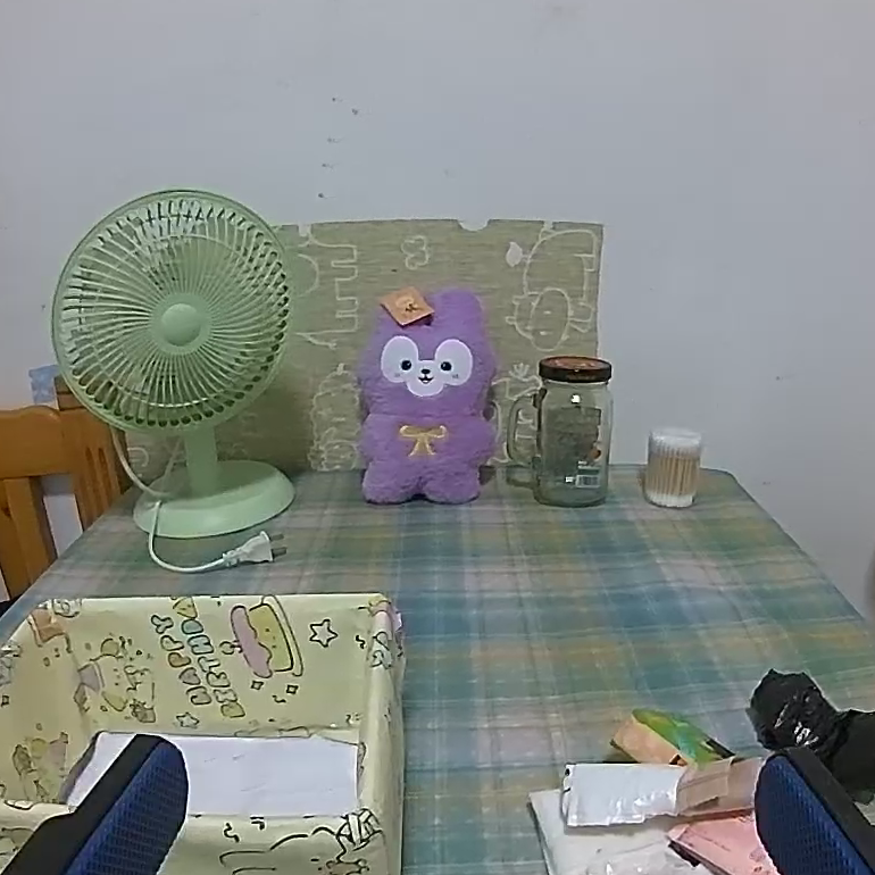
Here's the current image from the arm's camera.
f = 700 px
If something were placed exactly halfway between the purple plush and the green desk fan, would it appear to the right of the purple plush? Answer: No
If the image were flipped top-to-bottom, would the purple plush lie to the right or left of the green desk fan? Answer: Right
